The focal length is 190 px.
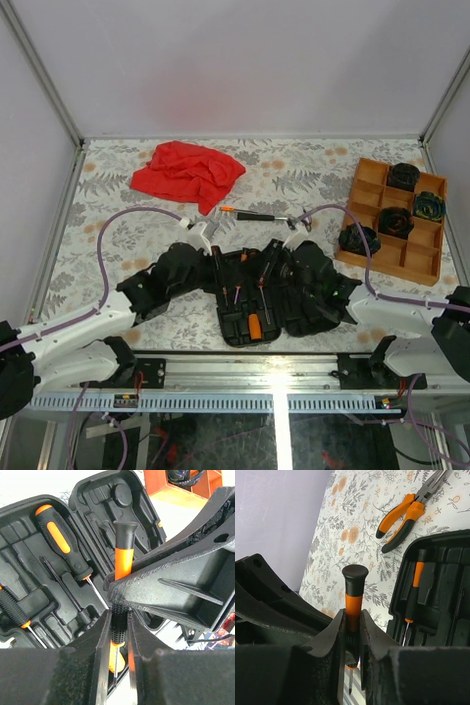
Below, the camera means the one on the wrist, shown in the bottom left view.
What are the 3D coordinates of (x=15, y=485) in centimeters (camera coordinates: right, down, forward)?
(-12.2, -12.1, 23.0)

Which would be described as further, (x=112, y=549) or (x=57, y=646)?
(x=112, y=549)

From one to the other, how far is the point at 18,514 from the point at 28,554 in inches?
1.76

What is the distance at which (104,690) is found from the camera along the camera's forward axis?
0.087m

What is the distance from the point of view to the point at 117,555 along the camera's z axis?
0.400ft

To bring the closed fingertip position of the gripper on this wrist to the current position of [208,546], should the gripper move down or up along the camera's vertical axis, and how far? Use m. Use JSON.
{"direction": "up", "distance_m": 0.045}

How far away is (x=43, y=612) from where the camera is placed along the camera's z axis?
22.0 centimetres

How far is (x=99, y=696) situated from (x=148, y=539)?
1.002 feet

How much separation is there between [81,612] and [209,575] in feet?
0.535

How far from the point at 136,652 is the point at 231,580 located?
9.4cm

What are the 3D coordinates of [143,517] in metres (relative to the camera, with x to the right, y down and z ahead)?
(0.045, -0.122, 0.333)

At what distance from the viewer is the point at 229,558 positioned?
0.128m

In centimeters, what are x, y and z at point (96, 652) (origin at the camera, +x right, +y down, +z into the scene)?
(-0.8, 2.4, 7.0)

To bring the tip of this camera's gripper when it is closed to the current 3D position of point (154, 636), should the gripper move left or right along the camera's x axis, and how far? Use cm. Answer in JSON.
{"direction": "right", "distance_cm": 1.7}

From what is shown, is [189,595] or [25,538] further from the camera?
[25,538]

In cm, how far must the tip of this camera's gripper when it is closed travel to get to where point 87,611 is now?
11.3

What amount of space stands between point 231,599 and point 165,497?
318 mm

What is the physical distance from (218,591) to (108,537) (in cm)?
18.4

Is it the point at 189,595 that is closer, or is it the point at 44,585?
the point at 189,595

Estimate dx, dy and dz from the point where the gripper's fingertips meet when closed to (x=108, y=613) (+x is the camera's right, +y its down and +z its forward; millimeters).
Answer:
(-8, -2, -17)

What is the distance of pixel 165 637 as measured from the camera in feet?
1.254

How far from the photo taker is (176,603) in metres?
0.137

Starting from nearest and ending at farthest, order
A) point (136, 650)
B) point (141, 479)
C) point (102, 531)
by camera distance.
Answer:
point (136, 650) < point (102, 531) < point (141, 479)

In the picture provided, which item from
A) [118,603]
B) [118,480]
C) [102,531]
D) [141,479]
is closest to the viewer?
[118,603]

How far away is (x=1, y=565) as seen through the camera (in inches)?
7.64

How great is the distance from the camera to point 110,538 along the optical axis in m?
0.279

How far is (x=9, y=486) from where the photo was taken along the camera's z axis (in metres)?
0.226
